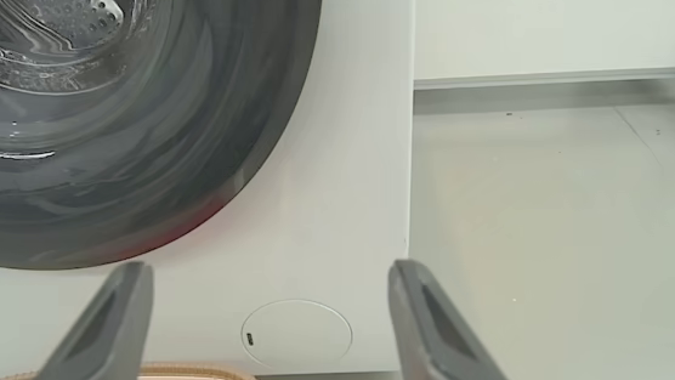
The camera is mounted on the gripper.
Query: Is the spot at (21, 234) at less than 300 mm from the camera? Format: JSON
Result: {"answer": false}
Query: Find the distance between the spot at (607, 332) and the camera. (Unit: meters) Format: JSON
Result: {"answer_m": 0.708}
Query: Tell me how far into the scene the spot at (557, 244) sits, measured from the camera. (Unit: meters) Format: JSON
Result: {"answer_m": 0.858}
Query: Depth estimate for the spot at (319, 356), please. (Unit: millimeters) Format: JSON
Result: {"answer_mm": 611}
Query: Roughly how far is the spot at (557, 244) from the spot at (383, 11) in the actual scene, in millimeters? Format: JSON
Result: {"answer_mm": 542}
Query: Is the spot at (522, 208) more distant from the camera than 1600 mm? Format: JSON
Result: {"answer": false}
